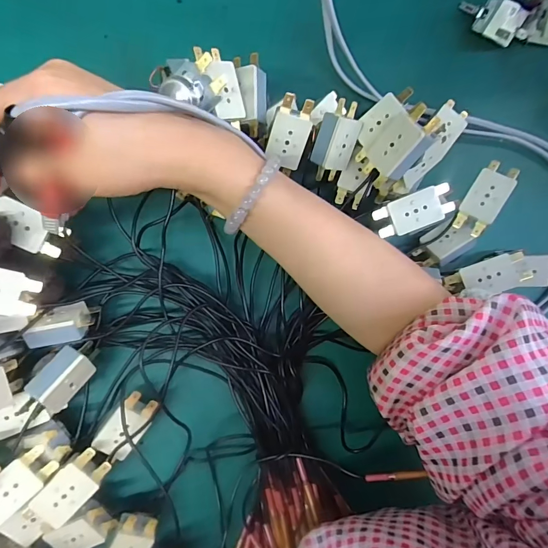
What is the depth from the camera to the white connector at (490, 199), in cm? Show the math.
Edge pixels: (515, 168), (472, 237)
True span across the line of sight ~ 6.4 cm
Span in the image = sqrt((515 - 472)**2 + (237 - 168)**2) = 81 px
Focal length ~ 390 px
Distance from the camera = focal length * true span / span in the image = 390 * 6.4 / 81 = 30.8 cm
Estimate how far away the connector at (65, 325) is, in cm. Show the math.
Edge pixels: (22, 334), (94, 318)
True span across the line of sight ~ 5.2 cm
Span in the image = sqrt((94 - 22)**2 + (334 - 318)**2) = 74 px
Distance from the camera = focal length * true span / span in the image = 390 * 5.2 / 74 = 27.4 cm
